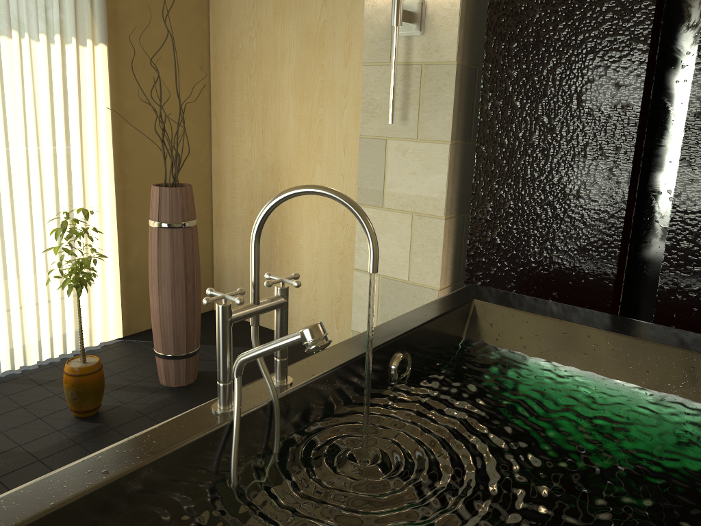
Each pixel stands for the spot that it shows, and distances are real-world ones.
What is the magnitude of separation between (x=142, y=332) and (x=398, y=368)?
2396mm

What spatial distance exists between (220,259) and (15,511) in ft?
10.1

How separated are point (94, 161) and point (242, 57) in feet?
3.38

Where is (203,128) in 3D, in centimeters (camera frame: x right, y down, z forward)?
(-91, -77, 375)

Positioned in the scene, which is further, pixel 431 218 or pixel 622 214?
pixel 431 218

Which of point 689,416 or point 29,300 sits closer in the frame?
point 689,416

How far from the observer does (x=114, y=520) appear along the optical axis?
1.01 m

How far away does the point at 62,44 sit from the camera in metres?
2.94

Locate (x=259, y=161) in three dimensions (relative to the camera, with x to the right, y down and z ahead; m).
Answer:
(-0.54, -0.54, 3.59)

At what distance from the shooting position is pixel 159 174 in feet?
11.7

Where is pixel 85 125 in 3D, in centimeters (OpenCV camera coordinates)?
(-135, -65, 310)

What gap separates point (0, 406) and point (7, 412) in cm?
8

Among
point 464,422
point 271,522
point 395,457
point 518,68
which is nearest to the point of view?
point 271,522

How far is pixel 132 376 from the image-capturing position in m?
3.05

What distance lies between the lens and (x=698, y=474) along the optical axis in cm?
128

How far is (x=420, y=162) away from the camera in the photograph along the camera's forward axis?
2.55 meters

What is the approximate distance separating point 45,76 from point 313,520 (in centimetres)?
267

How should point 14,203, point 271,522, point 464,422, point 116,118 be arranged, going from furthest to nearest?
1. point 116,118
2. point 14,203
3. point 464,422
4. point 271,522

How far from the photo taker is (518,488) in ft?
3.96

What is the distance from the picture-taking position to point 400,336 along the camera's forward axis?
167cm

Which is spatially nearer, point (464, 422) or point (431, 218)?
point (464, 422)

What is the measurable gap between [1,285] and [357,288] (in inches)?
67.5

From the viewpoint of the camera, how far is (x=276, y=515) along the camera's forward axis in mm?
1098
